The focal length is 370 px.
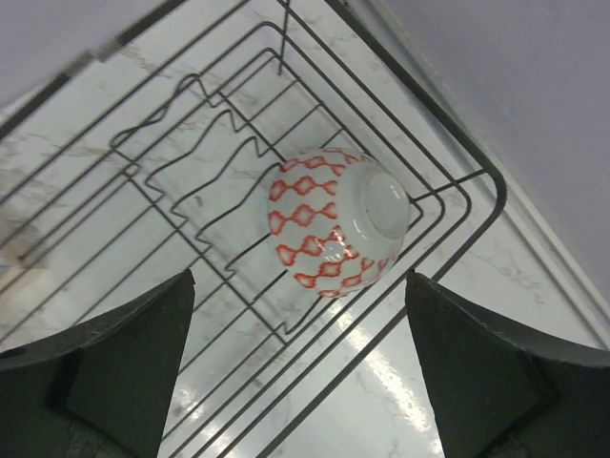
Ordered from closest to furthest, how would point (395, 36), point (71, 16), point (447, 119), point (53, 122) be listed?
point (447, 119)
point (71, 16)
point (53, 122)
point (395, 36)

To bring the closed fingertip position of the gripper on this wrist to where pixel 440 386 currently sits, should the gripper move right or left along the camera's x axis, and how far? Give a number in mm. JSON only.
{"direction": "right", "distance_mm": 44}

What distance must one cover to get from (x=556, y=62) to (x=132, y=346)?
35.1 centimetres

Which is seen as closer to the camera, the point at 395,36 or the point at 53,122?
the point at 53,122

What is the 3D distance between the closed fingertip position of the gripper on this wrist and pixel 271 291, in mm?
198

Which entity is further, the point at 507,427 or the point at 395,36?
the point at 395,36

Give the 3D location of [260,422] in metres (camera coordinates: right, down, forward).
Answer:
(-0.038, 0.172, 0.333)

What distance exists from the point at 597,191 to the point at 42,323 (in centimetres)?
50.8

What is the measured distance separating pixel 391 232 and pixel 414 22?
0.860 feet

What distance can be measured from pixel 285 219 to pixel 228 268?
0.115 meters

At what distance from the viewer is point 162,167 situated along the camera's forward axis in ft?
1.132

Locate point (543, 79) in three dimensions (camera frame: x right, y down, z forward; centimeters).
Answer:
(20.1, -12.6, 30.8)

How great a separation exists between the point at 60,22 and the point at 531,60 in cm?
39.4

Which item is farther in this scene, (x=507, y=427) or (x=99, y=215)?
(x=99, y=215)

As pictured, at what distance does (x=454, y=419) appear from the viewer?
103 millimetres

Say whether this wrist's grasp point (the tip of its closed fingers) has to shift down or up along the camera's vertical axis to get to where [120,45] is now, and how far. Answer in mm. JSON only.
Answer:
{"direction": "up", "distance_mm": 142}

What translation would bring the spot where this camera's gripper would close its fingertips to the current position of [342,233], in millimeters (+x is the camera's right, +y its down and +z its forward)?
(27, -19, 91)

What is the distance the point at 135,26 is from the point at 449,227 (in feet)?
1.002

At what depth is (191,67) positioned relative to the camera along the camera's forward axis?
354 mm

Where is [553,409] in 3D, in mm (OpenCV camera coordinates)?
(42, 30, 62)

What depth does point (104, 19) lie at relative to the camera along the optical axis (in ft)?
1.090

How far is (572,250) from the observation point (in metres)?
0.383

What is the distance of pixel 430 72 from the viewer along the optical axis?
41.3 centimetres

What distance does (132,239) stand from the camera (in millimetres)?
338

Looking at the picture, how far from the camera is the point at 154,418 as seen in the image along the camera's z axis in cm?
11.0

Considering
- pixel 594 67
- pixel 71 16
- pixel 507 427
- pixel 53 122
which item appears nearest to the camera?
pixel 507 427

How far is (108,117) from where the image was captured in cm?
34.5
